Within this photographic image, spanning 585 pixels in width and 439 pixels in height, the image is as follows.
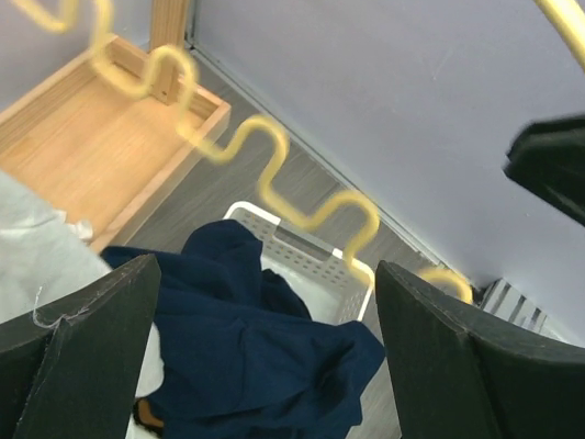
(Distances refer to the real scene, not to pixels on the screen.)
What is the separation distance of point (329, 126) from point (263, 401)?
1.638 feet

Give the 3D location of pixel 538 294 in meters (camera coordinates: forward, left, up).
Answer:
(0.692, -0.388, -0.119)

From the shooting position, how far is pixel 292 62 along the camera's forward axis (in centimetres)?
71.7

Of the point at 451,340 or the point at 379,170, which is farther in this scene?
the point at 379,170

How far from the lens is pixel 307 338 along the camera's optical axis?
0.42 meters

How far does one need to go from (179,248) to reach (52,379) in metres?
0.53

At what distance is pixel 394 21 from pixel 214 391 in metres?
0.50

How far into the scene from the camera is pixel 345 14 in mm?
604

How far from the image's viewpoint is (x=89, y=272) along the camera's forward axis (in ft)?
0.71

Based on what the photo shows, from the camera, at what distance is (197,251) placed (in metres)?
0.46

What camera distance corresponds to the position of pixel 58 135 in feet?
2.02

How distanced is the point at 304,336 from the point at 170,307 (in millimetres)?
134

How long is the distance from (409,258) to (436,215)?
3.69 inches

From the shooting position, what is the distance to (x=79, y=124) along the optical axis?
0.64 meters

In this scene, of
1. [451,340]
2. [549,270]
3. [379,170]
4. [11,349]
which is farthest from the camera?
[379,170]

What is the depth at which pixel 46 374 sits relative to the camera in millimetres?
74

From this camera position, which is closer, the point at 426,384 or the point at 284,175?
the point at 426,384

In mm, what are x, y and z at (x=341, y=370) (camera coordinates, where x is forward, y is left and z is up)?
(432, -49, -151)

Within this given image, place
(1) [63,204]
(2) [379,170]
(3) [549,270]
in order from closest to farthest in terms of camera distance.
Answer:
(1) [63,204], (3) [549,270], (2) [379,170]

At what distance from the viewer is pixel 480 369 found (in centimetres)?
7.7

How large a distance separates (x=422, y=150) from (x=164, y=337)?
1.582 feet

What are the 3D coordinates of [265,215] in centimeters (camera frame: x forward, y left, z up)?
(55.9, 3.6, 0.5)

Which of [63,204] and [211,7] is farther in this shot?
[211,7]
